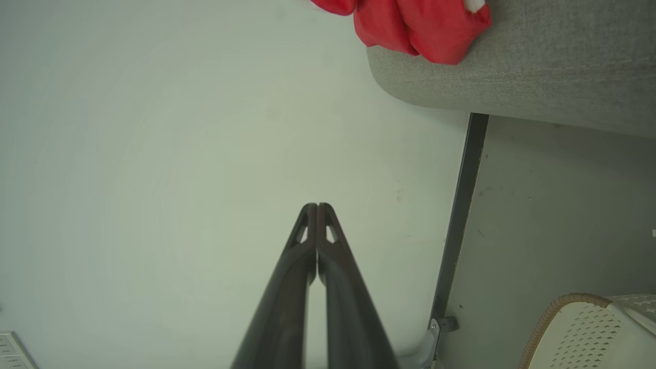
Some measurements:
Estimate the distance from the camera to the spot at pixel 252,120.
51.4 centimetres
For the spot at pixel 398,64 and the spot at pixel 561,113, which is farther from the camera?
The spot at pixel 398,64
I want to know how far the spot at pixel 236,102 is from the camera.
49.4 centimetres
